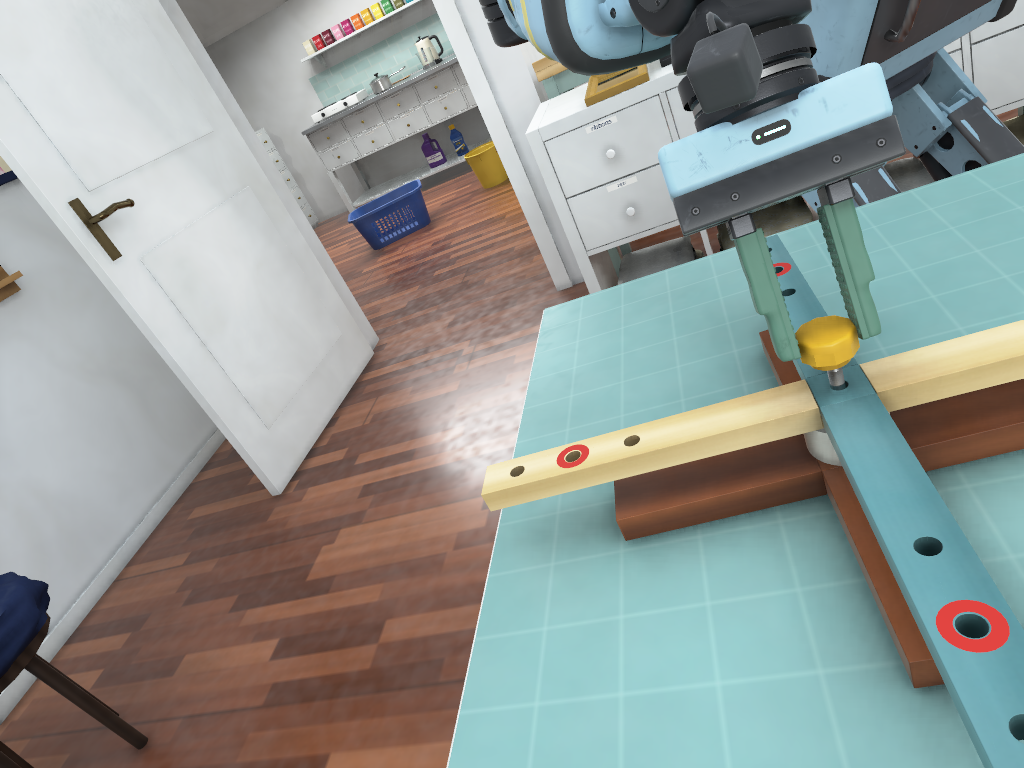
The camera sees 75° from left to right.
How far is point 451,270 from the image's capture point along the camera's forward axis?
3.686 metres

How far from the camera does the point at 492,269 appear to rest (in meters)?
3.416

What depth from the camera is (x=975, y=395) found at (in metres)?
0.393

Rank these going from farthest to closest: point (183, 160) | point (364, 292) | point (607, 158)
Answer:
point (364, 292), point (183, 160), point (607, 158)

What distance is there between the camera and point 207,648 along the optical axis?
6.001ft

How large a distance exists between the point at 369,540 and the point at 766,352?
5.263 feet

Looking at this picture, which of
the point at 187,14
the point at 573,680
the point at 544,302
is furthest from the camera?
the point at 187,14

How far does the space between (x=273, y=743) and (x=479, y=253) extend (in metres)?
2.751

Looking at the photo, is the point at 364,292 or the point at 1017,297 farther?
the point at 364,292

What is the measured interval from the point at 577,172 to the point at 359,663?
1.378m

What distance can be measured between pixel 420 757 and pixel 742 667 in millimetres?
1140

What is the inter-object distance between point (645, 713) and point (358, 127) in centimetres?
592.4

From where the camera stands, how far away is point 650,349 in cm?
62.5

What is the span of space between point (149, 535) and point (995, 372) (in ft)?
9.177

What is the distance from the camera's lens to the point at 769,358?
20.24 inches

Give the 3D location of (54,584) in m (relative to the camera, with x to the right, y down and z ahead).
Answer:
(-1.503, 0.659, 2.188)

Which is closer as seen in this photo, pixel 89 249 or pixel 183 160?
pixel 89 249

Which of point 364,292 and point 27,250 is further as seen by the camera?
point 364,292

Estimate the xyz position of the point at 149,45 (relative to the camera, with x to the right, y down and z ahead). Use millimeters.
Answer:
(-1247, -1165, 2292)

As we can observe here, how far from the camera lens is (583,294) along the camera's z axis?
270.5 centimetres

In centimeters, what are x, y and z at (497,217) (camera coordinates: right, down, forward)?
(-9.1, -104.5, 418.1)

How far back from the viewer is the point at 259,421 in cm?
235.1

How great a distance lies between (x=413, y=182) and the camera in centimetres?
490.4
